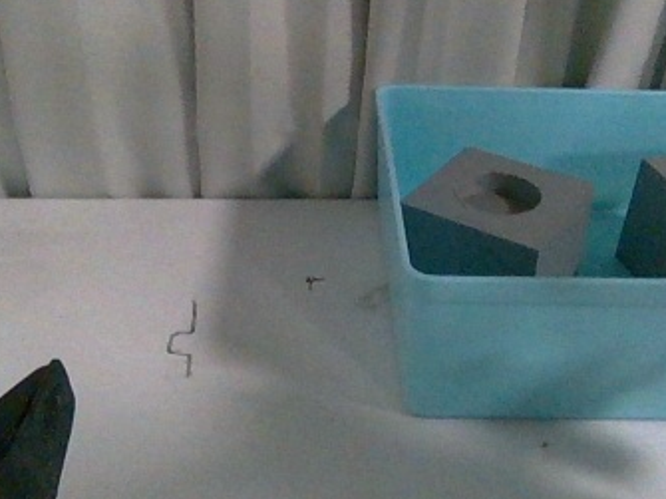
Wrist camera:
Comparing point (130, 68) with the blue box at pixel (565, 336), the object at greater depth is point (130, 68).
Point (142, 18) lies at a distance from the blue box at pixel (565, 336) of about 34.6 cm.
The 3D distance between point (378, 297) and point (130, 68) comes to 23.9 cm.
